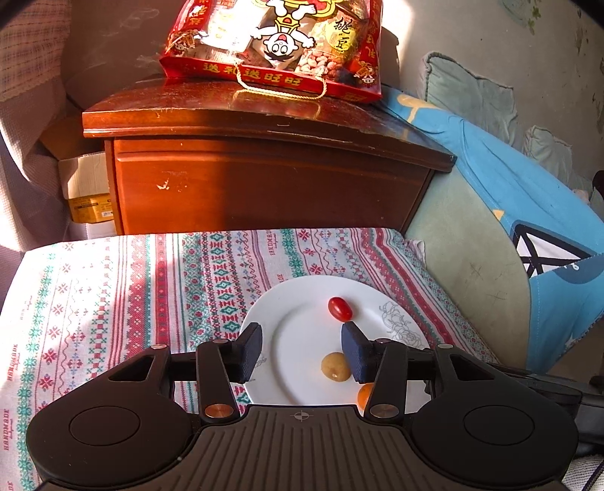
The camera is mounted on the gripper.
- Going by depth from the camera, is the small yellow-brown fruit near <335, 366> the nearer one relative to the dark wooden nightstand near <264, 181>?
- yes
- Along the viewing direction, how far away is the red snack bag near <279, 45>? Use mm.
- 363 mm from the camera.
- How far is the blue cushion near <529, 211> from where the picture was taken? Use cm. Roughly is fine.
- That's 26 cm.
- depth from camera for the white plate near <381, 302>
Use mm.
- 323 mm, roughly.
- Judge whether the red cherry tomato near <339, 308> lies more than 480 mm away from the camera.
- no
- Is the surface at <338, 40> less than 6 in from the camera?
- no
